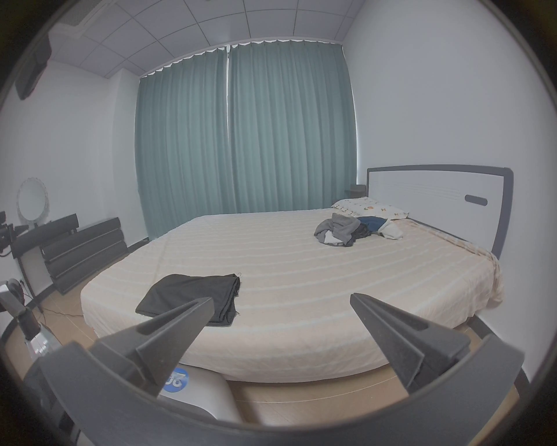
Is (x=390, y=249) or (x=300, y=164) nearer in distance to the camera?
(x=390, y=249)

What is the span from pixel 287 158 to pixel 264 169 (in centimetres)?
31.7

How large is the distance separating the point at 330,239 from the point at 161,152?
250.7 cm

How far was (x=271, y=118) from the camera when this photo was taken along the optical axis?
1.666 m

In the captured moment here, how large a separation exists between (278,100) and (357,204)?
1.605 meters

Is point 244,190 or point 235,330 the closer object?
point 235,330

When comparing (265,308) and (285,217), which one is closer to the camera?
(265,308)

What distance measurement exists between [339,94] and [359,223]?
193.9 centimetres

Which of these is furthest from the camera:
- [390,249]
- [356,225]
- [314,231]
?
[314,231]

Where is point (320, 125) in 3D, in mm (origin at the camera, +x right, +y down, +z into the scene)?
(540, -1272, 1694)

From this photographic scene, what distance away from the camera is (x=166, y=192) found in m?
1.912

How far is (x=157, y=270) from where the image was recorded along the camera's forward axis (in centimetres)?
53.9

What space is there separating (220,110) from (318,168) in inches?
59.67

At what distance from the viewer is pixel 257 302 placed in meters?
0.402

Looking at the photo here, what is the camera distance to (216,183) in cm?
190.0

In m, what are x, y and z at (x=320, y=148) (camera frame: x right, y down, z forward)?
(0.539, -0.969, 1.777)

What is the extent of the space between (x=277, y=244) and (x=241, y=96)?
1.970m

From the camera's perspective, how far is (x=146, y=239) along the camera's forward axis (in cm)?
202.5

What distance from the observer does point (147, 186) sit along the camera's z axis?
1864mm

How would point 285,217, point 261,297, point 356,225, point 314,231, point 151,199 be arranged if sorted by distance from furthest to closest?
point 151,199
point 285,217
point 314,231
point 356,225
point 261,297

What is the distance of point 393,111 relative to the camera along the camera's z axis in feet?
3.205

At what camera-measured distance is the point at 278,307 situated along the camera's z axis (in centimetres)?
38.3

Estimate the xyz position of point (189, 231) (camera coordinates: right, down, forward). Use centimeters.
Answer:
(-70.8, 6.5, 109.9)
